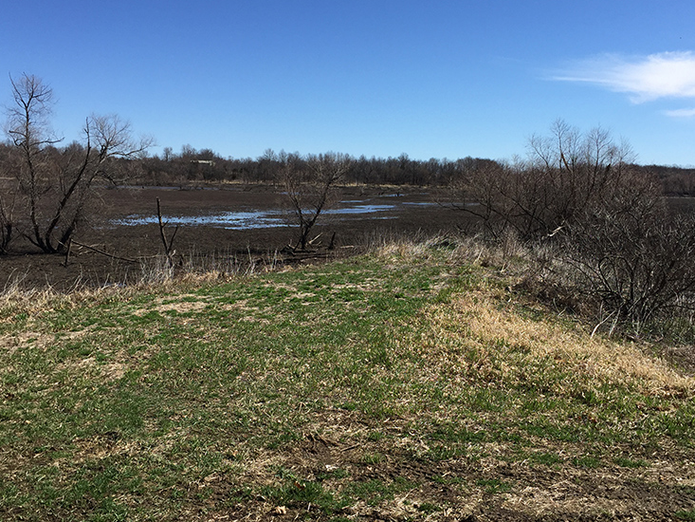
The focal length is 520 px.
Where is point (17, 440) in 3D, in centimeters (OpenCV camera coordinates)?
(-359, 197, 581)

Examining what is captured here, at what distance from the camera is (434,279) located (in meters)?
15.1

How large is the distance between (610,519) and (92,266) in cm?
2423

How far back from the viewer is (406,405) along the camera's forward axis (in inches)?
267

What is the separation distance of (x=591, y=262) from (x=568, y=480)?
10.7 m

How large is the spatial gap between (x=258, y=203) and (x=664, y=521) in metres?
58.2

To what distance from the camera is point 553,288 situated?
1397 centimetres

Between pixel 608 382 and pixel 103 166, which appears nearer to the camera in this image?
pixel 608 382

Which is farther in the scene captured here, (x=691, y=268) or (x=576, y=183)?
(x=576, y=183)

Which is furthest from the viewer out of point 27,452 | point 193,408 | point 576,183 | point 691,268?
point 576,183

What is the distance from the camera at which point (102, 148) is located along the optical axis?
26783 millimetres

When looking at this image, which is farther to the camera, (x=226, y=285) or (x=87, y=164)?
(x=87, y=164)

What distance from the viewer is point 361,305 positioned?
11989 mm

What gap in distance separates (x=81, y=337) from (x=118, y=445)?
4449mm

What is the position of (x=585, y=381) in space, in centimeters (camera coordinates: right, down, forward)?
(352, 178, 747)

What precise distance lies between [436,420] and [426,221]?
133ft

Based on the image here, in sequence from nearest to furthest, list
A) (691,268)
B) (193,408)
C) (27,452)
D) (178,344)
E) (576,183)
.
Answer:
(27,452)
(193,408)
(178,344)
(691,268)
(576,183)

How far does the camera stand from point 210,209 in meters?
52.5

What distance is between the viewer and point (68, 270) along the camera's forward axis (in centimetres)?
2341

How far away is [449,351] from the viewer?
28.4ft

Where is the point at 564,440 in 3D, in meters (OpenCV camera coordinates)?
(2.53, 2.09, 5.86)

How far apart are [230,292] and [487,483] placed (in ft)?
31.3

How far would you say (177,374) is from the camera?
781 centimetres
